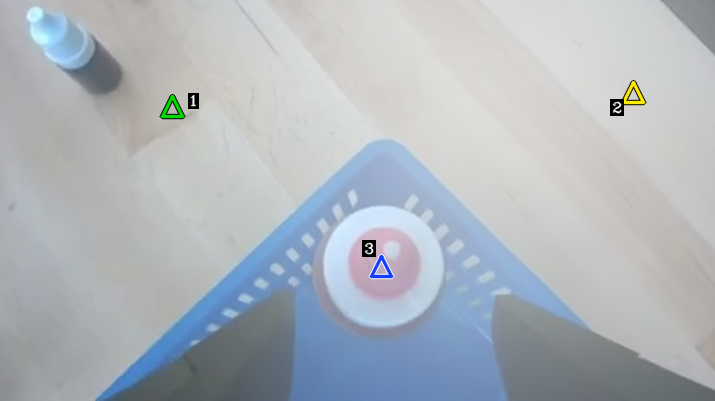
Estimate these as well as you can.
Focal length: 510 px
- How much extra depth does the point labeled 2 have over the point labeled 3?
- 12.1 centimeters
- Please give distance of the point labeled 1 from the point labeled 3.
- 15.7 centimeters
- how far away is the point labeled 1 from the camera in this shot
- 22.3 centimeters
